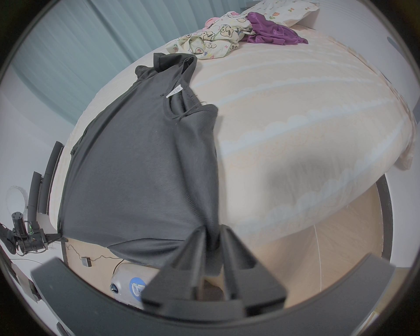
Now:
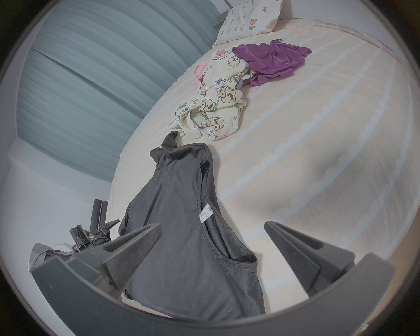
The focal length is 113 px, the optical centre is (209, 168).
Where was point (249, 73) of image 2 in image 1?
[250, 31]
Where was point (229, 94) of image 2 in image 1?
[228, 31]
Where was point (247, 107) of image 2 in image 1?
[238, 49]
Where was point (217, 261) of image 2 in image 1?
[169, 126]
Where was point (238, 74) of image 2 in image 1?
[241, 27]
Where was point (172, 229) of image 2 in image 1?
[131, 117]
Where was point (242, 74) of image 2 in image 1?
[244, 29]
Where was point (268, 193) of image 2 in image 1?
[238, 80]
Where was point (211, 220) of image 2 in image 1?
[178, 95]
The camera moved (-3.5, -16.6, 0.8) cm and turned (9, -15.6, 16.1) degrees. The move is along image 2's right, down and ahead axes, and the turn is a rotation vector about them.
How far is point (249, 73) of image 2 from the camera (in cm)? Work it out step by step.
Same point in image 1: (250, 31)
Lens distortion: too large to triangulate
Depth by eye ≈ 22.1 cm
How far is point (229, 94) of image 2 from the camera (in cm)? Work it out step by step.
Same point in image 1: (228, 31)
Lens distortion: too large to triangulate
Depth by eye ≈ 20.1 cm
